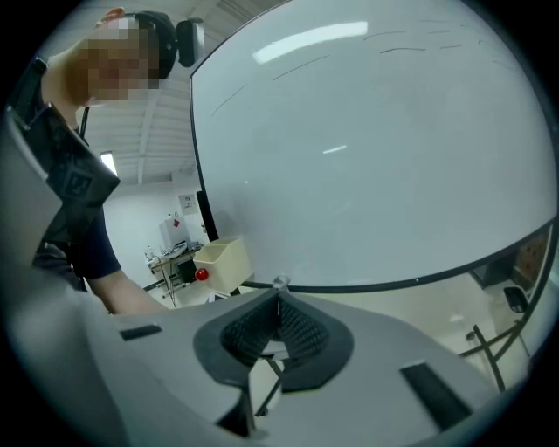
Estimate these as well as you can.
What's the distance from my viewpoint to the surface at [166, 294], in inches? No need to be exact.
67 in, roughly.
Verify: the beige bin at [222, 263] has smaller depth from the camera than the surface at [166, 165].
yes
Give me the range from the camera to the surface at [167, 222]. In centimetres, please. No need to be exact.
It's about 228 cm away.
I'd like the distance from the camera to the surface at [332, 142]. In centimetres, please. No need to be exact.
19 cm from the camera.
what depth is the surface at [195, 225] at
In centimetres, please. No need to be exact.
That's 297 cm.
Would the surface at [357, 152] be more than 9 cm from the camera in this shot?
yes
